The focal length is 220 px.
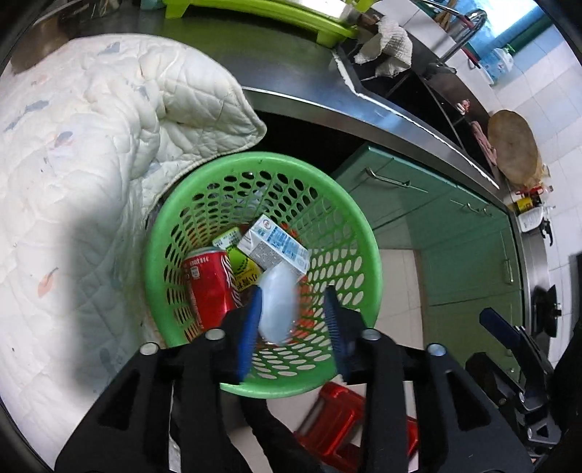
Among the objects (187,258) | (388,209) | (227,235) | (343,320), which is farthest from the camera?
(388,209)

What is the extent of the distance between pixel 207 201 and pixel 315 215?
154mm

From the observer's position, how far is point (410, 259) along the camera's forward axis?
1.289 metres

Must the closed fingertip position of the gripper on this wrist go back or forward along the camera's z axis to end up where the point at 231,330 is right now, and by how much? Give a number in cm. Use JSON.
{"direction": "back", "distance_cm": 4.9}

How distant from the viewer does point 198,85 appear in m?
0.182

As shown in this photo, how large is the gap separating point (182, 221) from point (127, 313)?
0.386ft

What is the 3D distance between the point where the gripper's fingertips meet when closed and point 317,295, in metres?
0.230

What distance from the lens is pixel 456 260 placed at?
3.320 ft

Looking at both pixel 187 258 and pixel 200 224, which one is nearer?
pixel 187 258

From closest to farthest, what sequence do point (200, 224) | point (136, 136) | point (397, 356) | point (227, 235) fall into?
point (397, 356) < point (136, 136) < point (200, 224) < point (227, 235)

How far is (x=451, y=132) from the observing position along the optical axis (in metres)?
0.468

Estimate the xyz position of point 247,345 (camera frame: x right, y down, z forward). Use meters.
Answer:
(-0.018, 0.043, 0.079)

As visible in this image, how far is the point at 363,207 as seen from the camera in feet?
1.856

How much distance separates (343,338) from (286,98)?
24.9 centimetres

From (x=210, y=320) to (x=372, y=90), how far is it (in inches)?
18.28

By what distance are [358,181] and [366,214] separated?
21.3 centimetres

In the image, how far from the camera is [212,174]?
0.748 ft

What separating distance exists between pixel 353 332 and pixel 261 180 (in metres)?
0.240

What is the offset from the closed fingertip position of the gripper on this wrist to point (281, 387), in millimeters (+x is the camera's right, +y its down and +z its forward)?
(-12, 115, 54)

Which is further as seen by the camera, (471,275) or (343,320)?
(471,275)

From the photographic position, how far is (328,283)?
33.7 centimetres

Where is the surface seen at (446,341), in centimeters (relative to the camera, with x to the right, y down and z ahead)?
(91.0, 63.4, 99.2)

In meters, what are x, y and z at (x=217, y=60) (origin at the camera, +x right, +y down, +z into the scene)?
(-0.094, -0.215, 0.203)

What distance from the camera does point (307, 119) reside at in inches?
10.25

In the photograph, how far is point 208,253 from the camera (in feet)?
0.862

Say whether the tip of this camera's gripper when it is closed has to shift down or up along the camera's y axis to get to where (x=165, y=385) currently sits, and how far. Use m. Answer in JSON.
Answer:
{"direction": "down", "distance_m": 0.018}

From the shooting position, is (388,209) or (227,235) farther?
(388,209)
